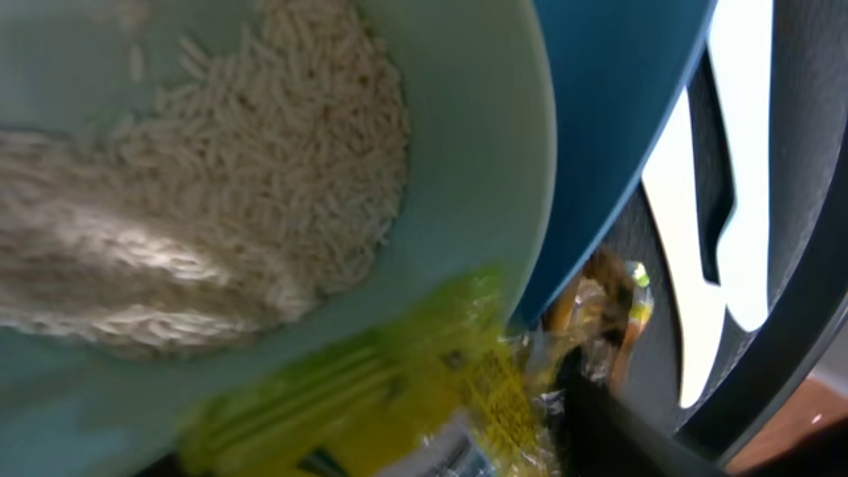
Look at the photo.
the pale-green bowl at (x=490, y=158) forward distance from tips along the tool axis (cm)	1
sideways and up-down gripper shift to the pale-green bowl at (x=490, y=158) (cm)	1 right, 5 up
